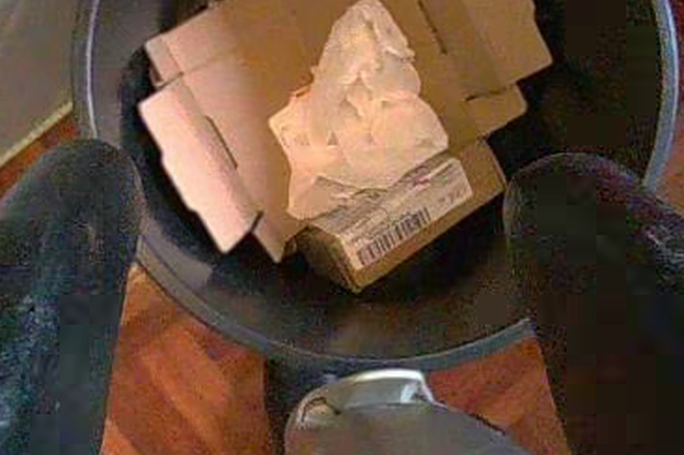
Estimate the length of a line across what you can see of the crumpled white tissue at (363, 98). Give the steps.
Actual span ≈ 10.0 cm
Endpoints: (275, 138), (419, 74)
Span in the image = √((419 - 275)² + (138 - 74)²) = 158 px
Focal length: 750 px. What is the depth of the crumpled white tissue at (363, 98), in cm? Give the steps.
Depth = focal length · actual span / span in the image = 750 · 10.0 / 158 = 47.5 cm
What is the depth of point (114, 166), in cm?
9.4
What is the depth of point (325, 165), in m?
0.486
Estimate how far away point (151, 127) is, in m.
0.425
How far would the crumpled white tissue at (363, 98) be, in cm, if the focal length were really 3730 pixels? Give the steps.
Depth = focal length · actual span / span in the image = 3730 · 10.0 / 158 = 236.1 cm
